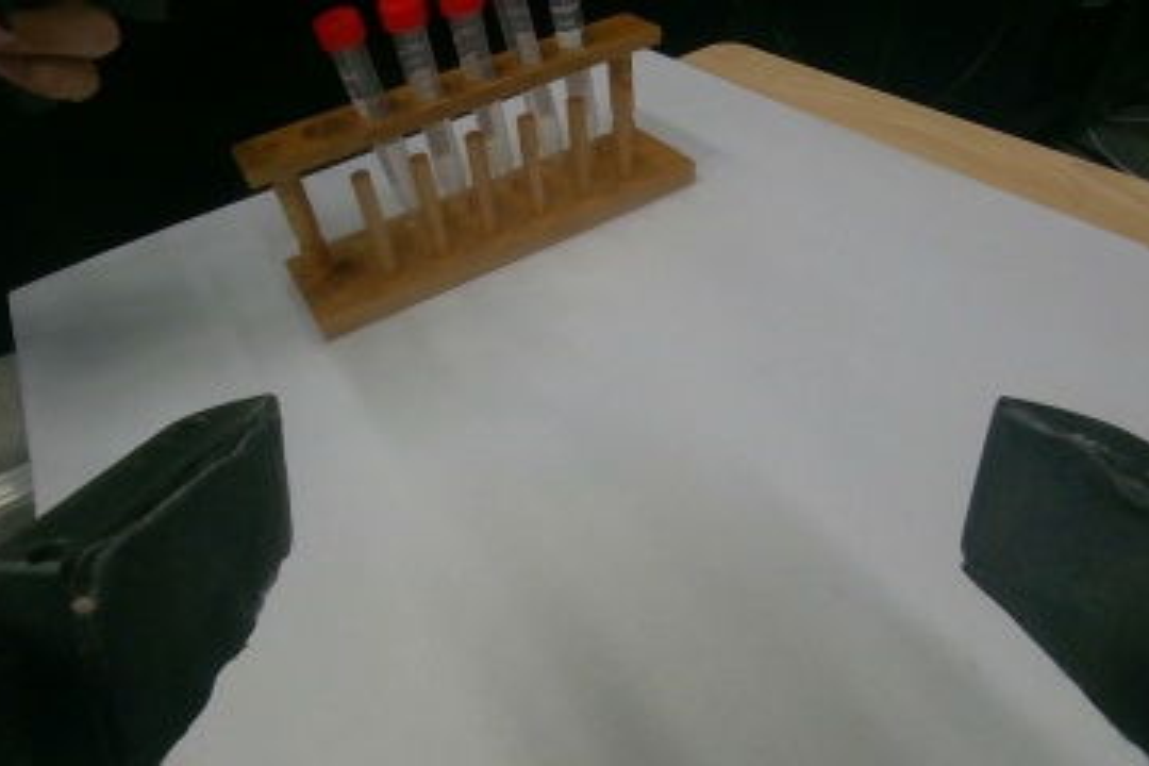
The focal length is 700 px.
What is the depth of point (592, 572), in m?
0.251
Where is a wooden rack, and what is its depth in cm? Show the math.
Position in the image: (365, 276)
Opposite edges: (299, 235), (632, 96)
Size in the image = sqrt((632 - 299)^2 + (235 - 96)^2) = 361 px
Actual size ≈ 20.5 cm
Depth = focal length * actual size / size in the image = 700 * 20.5 / 361 = 39.8 cm
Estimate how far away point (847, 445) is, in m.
0.277
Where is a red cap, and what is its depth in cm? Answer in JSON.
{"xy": [343, 39], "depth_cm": 31.6}
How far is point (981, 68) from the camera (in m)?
1.314
